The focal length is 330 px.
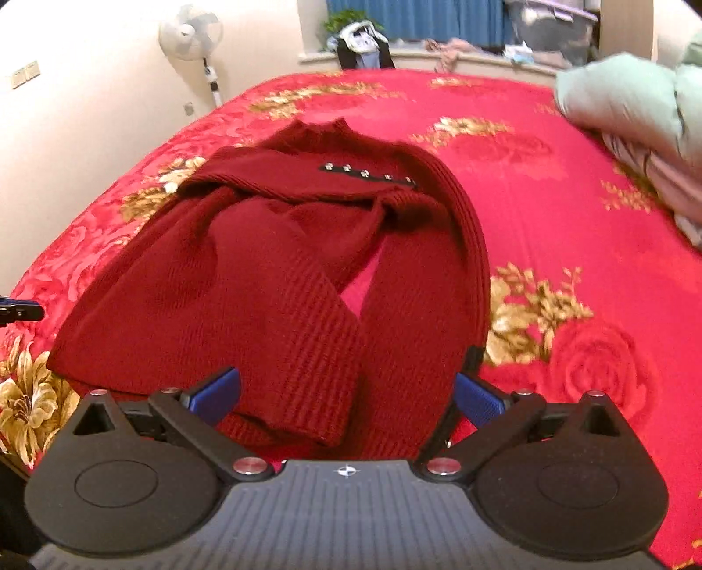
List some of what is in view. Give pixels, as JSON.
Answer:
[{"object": "sweater", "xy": [246, 285]}, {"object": "sleeve cuff", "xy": [307, 394]}]

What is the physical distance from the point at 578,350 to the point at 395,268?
0.730ft

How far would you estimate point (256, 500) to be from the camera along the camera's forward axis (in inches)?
1.83

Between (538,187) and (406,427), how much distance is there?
499mm

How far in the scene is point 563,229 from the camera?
0.414 metres

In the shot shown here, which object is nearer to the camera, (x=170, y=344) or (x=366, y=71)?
(x=170, y=344)

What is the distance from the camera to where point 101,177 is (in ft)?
4.457

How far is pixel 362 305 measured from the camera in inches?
13.04

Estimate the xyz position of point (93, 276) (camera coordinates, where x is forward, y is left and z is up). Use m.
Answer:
(0.437, 0.432, 0.029)

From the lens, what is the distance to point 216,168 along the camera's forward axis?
1.680 ft

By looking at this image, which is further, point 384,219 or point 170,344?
point 384,219

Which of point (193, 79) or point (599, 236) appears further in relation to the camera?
point (193, 79)

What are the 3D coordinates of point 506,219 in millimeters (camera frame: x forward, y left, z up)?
(432, -232, 108)

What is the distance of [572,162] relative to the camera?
0.580 meters

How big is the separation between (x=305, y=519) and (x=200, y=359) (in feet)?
0.944

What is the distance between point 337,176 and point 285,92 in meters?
0.879

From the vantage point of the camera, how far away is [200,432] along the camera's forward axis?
0.067 metres

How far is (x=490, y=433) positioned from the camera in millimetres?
67
